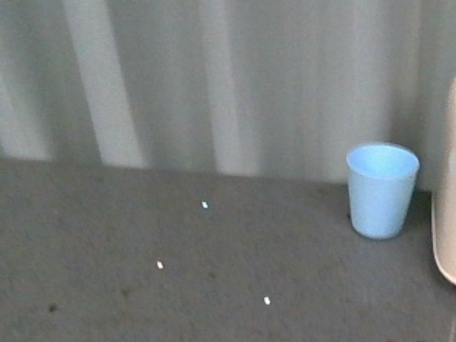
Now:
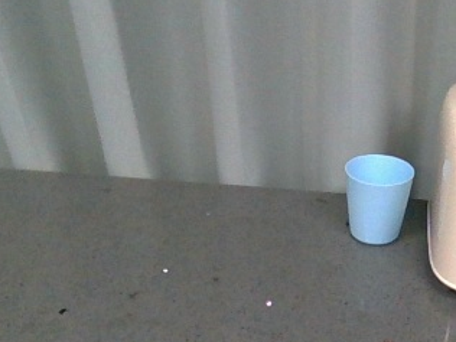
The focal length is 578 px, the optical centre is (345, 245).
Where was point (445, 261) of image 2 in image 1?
[450, 257]
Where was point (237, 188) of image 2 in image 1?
[235, 178]
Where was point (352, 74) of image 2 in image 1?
[355, 60]
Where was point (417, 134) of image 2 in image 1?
[422, 123]
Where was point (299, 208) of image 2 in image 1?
[299, 199]
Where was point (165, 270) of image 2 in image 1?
[159, 265]
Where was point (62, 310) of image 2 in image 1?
[52, 308]
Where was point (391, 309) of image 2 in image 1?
[394, 307]
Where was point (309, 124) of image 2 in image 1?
[309, 112]
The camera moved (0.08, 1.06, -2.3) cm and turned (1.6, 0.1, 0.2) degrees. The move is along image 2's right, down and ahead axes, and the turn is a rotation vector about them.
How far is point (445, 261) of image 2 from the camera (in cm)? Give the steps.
Same point in image 1: (450, 257)
Lens distortion: small
Without the rotation = (450, 257) rotated by (-1.6, -0.1, -0.2) degrees = (449, 273)
Disparity in y = 273 - 261 = 12 px
Pixels from centre = 273 - 245 = 28 px
Depth = (focal length * move down - pixels from centre * move ahead) / disparity = (578 * 1.06 - 28 * (-2.3)) / 12 = (612.68 - (-64.4)) / 12 = 677.08 / 12 = 56.4 cm
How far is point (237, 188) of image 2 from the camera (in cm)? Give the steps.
Same point in image 1: (235, 178)
Lens distortion: small
Without the rotation = (235, 178) rotated by (-1.6, -0.1, -0.2) degrees = (234, 195)
Disparity in y = 195 - 188 = 7 px, too small to triangulate
Estimated depth ~ 77.9 cm
